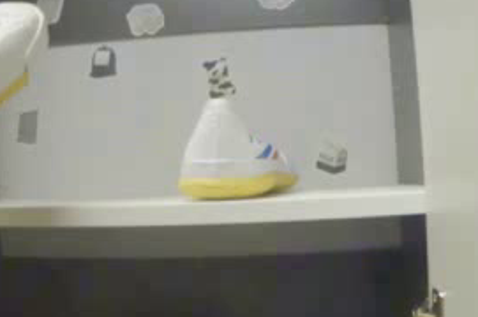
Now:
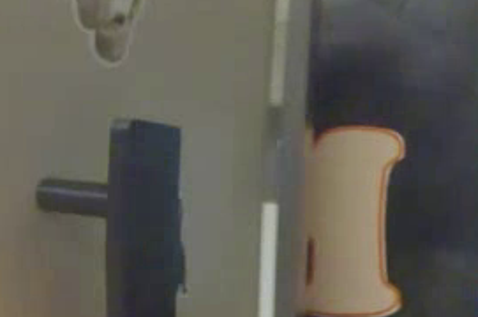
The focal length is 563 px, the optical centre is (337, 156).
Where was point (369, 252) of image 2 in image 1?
hidden
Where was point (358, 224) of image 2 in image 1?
hidden
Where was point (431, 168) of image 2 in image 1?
out of view
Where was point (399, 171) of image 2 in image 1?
hidden
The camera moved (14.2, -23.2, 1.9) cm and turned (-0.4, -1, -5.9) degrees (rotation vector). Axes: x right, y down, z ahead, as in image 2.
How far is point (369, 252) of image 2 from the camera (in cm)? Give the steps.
Same point in image 1: hidden, so can't triangulate
Depth by eye ≈ 79.9 cm
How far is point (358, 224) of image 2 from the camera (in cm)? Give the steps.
Same point in image 1: hidden, so can't triangulate
Depth by eye ≈ 79.9 cm
